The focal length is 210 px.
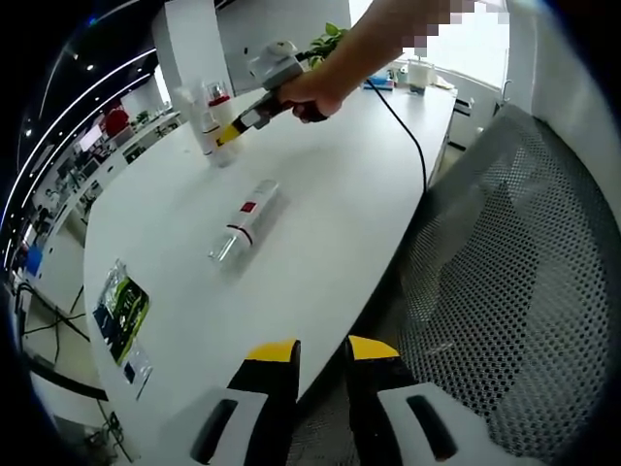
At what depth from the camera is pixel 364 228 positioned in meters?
0.215

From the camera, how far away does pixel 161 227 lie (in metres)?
0.261

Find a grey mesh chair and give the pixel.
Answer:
(524, 291)

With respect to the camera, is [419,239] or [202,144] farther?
[202,144]

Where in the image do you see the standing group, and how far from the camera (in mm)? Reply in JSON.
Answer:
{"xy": [210, 121], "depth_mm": 267}

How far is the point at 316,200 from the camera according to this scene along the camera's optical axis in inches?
9.82

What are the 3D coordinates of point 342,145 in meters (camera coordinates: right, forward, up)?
(0.039, 0.335, 0.179)

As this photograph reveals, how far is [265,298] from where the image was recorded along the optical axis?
0.179 metres

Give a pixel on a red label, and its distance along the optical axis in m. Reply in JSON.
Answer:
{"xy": [248, 208], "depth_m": 0.212}

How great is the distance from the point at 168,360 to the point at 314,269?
0.184 metres

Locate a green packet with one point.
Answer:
[120, 311]

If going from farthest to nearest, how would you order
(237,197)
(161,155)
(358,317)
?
(161,155), (237,197), (358,317)

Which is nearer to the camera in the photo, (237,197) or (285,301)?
(285,301)

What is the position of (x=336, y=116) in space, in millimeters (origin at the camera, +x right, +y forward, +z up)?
(40, 440, 321)

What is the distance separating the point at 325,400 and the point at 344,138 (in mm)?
399

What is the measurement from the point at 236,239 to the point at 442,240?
20.5cm

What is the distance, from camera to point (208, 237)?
0.764ft

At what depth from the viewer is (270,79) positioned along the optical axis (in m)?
0.209

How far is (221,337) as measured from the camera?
0.158m

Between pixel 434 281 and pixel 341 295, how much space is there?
0.084 m

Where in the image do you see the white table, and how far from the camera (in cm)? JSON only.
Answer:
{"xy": [320, 193], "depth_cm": 25.6}

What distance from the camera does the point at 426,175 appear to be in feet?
0.873

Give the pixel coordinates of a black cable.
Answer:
(420, 151)
